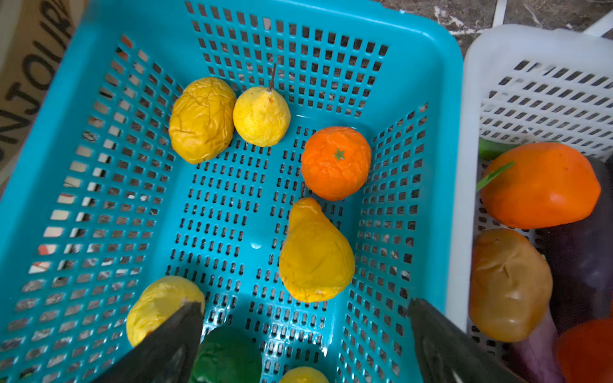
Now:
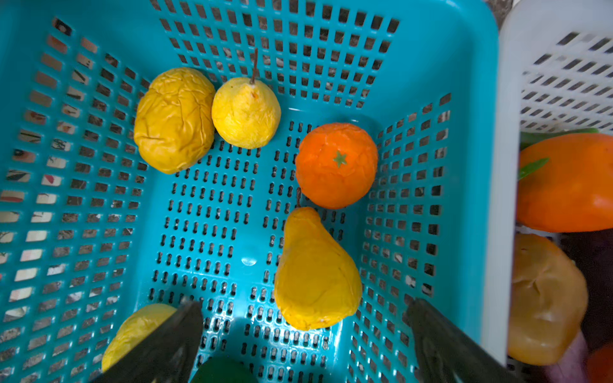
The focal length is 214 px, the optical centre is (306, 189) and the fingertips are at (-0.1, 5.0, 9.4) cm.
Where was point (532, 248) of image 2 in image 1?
[503, 238]
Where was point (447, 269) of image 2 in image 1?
[422, 240]
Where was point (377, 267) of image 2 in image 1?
[369, 251]
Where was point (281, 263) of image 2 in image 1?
[285, 247]
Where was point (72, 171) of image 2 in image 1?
[120, 153]
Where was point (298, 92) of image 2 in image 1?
[306, 101]
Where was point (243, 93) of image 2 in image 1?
[261, 97]
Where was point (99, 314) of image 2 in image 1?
[121, 292]
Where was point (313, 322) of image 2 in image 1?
[311, 289]
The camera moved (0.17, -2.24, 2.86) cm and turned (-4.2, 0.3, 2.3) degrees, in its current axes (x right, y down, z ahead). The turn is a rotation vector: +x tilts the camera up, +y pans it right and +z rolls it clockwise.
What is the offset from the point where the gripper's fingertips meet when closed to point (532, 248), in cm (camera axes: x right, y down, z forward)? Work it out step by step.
Same point in image 1: (503, 238)
Lens distortion: small
Corrected for the turn = (503, 238) rotated by (4.2, -0.3, -2.3) degrees = (500, 214)
Shift in y = 214 - 248 = -34 px
Pixels from centre = 214 - 189 = 25 px
Depth = (focal length * move down - pixels from centre * move ahead) / shift = (214 * (-2.24) - 25 * 2.86) / (-34) = (-479.36 - 71.5) / (-34) = -550.86 / (-34) = 16.2 cm
Right of the camera: about 17.2 cm
Down from the camera: about 4.2 cm
From the fingertips = (right, down, depth) - fingertips = (17.2, 4.2, 16.2) - (-0.1, 5.0, 9.4) = (17.3, -0.8, 6.8) cm
Would closing now pinch that exact spot? no
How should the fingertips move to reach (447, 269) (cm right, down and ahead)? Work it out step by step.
Same point in image 1: (422, 240)
Lens distortion: small
Corrected for the turn = (422, 240) rotated by (4.2, -0.3, -2.3) degrees = (421, 219)
Shift in y = 219 - 269 = -50 px
Pixels from centre = 219 - 189 = 30 px
Depth = (focal length * move down - pixels from centre * move ahead) / shift = (214 * (-2.24) - 30 * 2.86) / (-50) = (-479.36 - 85.8) / (-50) = -565.16 / (-50) = 11.3 cm
Right of the camera: about 7.4 cm
Down from the camera: about 4.0 cm
From the fingertips = (right, down, depth) - fingertips = (7.4, 4.0, 11.3) - (-0.1, 5.0, 9.4) = (7.5, -1.0, 1.9) cm
Would closing now pinch that exact spot? no
